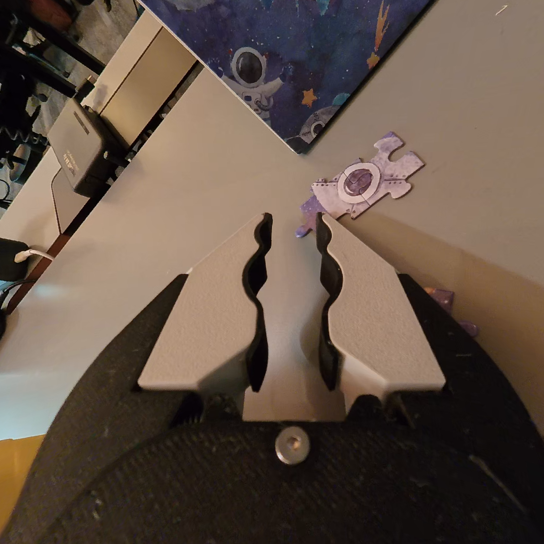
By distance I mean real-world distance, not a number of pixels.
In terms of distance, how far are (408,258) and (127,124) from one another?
0.998 ft

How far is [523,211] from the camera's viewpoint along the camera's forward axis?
0.102m

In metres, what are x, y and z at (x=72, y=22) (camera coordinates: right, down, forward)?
(-1.881, -2.394, 2.736)

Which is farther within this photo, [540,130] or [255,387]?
[255,387]

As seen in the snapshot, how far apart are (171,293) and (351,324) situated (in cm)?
5.4

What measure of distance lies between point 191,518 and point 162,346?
0.038m

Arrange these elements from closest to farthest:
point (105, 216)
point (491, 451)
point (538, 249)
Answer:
1. point (491, 451)
2. point (538, 249)
3. point (105, 216)

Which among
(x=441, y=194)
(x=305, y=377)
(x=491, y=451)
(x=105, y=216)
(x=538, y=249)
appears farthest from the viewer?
(x=105, y=216)

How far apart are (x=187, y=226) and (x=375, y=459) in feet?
0.635

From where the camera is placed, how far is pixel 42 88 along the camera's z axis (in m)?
2.823

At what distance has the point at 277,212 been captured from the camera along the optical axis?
170 mm

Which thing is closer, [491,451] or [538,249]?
[491,451]

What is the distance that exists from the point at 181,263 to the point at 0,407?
0.268 meters

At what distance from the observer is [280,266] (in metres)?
0.163

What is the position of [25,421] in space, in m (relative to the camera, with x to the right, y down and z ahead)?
(-0.216, 0.130, 0.290)

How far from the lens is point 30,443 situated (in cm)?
18.8

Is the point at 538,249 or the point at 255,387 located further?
the point at 255,387

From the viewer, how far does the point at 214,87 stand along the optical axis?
226 millimetres

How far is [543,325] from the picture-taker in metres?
0.095

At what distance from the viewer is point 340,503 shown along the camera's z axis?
46 mm

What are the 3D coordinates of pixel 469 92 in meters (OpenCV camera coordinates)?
(0.092, -0.084, 0.118)

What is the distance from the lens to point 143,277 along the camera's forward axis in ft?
0.763

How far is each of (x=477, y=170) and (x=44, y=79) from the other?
1.953 metres
